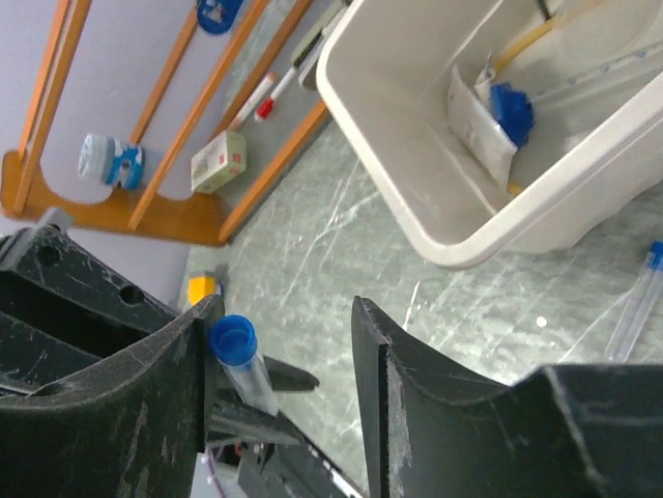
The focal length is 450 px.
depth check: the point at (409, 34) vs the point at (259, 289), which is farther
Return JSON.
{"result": "point at (259, 289)"}

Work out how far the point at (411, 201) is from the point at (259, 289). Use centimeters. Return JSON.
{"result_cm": 39.7}

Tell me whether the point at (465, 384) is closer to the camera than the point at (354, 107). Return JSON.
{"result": true}

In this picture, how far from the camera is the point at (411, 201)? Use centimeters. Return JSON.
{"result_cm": 27.0}

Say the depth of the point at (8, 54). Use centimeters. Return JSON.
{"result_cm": 59.1}

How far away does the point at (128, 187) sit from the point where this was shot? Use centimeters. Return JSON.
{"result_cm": 60.2}

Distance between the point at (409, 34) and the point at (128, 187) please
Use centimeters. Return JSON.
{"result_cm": 43.0}

